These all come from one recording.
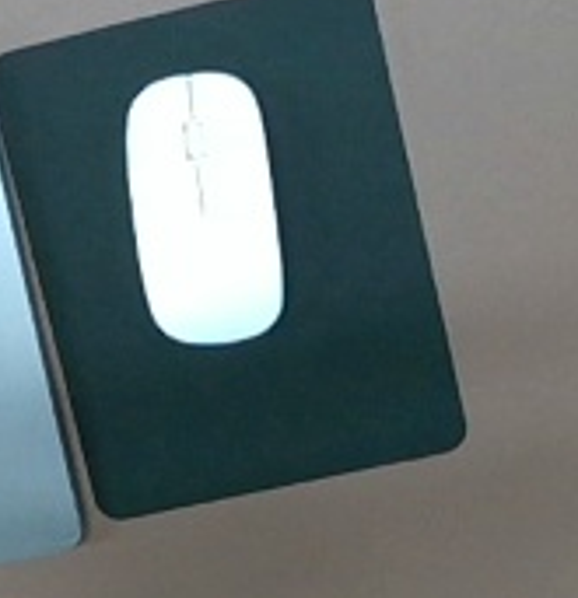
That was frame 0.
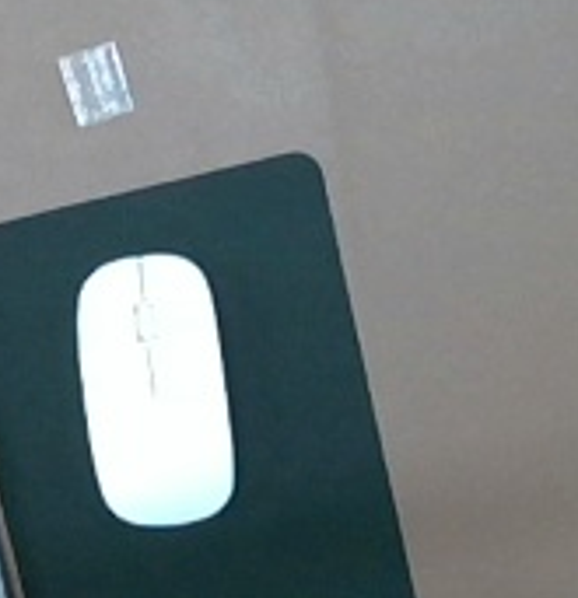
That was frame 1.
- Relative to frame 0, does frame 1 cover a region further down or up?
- up
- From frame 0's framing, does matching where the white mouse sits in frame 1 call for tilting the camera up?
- yes
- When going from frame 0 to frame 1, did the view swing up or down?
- up
